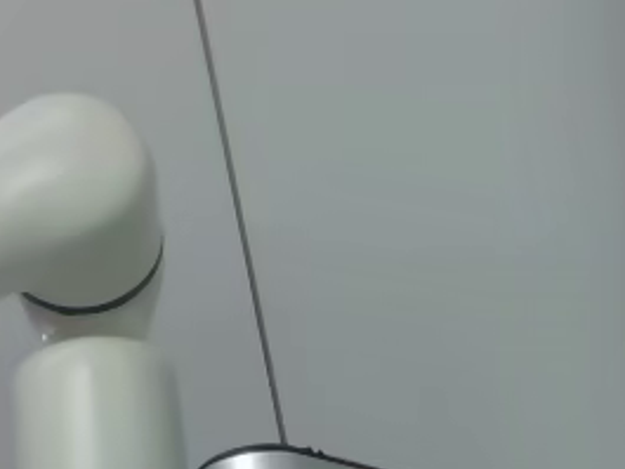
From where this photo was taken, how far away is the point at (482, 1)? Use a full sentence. The z-distance from the camera to the point at (482, 1) is 84 cm.
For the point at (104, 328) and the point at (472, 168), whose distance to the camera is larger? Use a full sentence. Seen from the camera, of the point at (104, 328) and the point at (472, 168) the further one is the point at (472, 168).
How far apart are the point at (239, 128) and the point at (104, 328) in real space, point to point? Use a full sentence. Taking depth into account, the point at (239, 128) and the point at (104, 328) are 33 cm apart.
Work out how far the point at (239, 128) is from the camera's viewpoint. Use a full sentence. The image puts the point at (239, 128) at a depth of 83 cm.
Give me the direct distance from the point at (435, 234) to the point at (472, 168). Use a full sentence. The real-world distance between the point at (435, 234) and the point at (472, 168) is approximately 5 cm.
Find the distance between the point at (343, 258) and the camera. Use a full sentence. From where the picture was taken, the point at (343, 258) is about 85 cm away.
